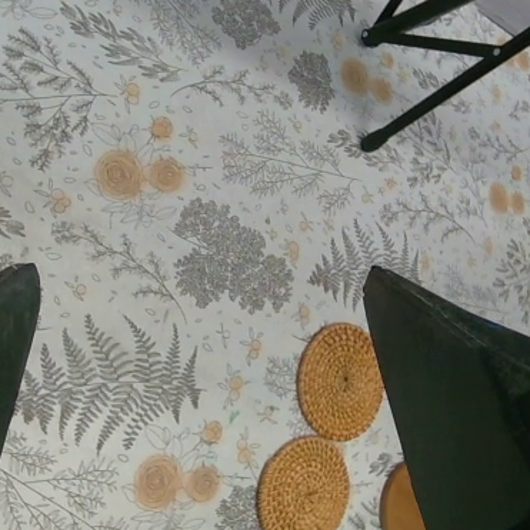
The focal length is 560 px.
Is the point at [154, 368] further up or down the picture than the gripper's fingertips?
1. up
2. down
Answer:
2. down
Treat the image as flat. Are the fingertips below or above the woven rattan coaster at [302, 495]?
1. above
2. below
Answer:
1. above
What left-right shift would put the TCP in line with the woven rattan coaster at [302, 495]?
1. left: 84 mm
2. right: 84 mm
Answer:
2. right: 84 mm
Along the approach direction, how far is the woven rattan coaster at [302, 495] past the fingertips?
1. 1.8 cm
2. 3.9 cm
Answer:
2. 3.9 cm
